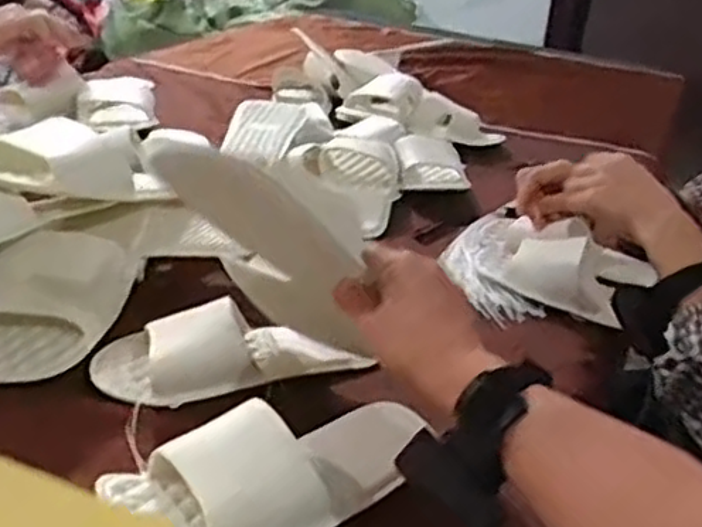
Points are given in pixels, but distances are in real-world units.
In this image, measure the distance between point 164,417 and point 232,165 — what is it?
21.9 centimetres

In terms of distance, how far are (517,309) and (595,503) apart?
1.434 ft

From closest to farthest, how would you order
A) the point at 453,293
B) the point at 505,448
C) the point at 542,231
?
the point at 505,448 < the point at 453,293 < the point at 542,231

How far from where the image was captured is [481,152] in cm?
133.0

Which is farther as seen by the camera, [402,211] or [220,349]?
[402,211]

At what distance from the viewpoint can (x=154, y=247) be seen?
852mm

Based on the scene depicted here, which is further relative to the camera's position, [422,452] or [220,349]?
[220,349]

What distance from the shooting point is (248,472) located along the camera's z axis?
1.783 ft

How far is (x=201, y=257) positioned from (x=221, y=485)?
36.7cm

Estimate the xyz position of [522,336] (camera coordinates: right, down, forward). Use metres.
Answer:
(0.167, 0.071, 0.823)

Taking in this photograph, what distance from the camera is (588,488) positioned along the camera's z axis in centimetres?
44.7

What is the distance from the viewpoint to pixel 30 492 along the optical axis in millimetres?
511

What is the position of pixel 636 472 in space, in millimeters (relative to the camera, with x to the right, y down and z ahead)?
(150, 110, 439)

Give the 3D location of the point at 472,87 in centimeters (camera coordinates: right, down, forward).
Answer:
(24.4, -35.2, 172.8)

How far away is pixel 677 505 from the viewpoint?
420 mm

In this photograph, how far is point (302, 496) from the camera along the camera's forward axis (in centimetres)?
54.1

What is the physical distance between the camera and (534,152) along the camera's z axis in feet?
4.426

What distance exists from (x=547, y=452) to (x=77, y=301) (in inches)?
17.09

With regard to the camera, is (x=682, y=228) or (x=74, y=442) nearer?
(x=74, y=442)

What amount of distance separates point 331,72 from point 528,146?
0.357 meters

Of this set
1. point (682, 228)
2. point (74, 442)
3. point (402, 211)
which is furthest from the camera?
point (402, 211)

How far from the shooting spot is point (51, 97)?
123.9 cm
